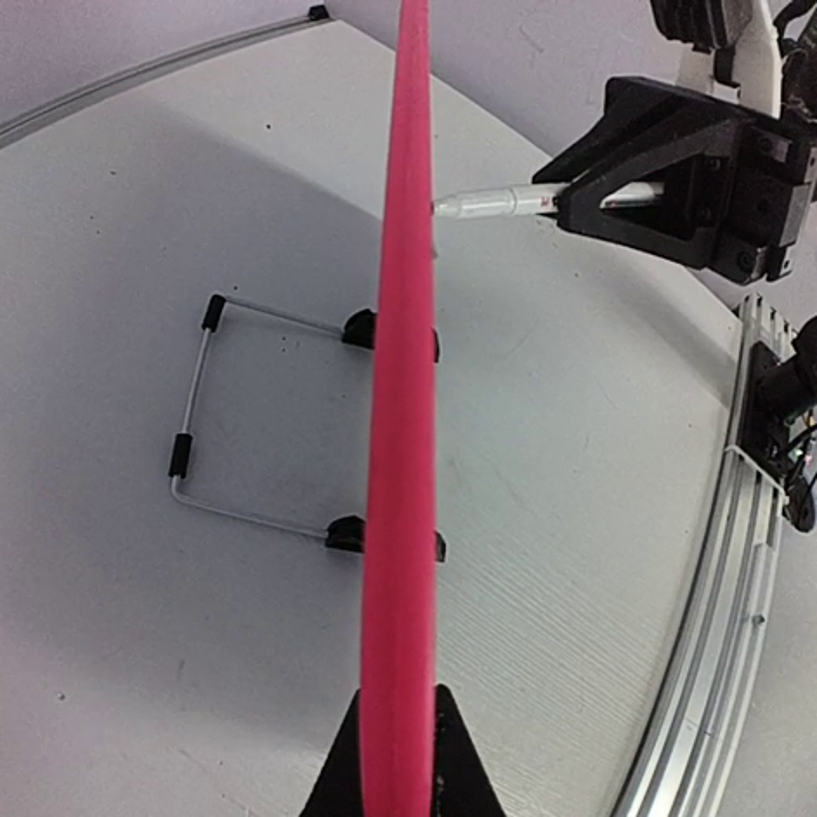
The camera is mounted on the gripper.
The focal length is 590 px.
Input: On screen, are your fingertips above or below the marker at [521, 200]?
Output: Below.
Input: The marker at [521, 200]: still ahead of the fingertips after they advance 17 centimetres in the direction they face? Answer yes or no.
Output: No.
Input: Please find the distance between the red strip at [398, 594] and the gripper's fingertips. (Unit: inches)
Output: 2.3 inches.
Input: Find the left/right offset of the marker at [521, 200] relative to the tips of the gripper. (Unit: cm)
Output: Right 3.5 centimetres.
